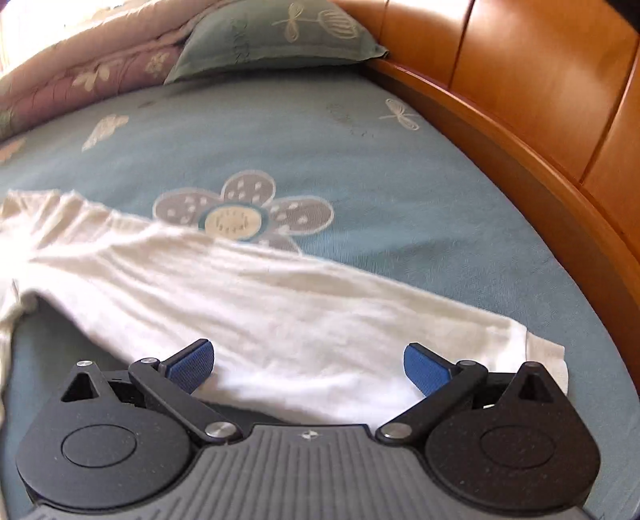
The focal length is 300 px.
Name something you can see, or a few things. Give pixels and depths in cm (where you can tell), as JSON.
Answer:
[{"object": "cuff", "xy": [544, 355], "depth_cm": 15.1}, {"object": "green pillow", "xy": [276, 36], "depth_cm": 43.8}, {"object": "blue bed sheet", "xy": [360, 152], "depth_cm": 31.7}, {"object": "pink quilt", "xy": [80, 76]}]

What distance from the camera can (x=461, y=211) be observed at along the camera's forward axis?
25.7 cm

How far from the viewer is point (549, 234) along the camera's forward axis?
24.6 cm

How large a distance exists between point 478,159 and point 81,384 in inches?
17.35

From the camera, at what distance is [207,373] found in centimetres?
12.8

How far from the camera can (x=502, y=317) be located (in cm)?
17.2

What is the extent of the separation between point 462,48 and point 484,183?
0.229 metres

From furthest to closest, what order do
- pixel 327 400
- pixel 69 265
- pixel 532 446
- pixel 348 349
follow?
pixel 69 265 > pixel 348 349 > pixel 327 400 > pixel 532 446

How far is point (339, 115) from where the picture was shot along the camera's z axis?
15.43 inches

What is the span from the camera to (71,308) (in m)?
0.159

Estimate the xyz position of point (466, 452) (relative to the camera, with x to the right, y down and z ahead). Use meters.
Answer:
(0.031, 0.035, 0.045)

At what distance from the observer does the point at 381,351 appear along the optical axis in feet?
0.519

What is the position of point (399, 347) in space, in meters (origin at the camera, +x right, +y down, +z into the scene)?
(0.050, 0.041, 0.160)

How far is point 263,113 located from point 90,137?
29.4 centimetres

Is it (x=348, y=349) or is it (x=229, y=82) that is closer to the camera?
(x=348, y=349)

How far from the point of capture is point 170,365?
0.307ft

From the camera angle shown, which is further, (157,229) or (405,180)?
(405,180)

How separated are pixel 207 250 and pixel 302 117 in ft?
0.891
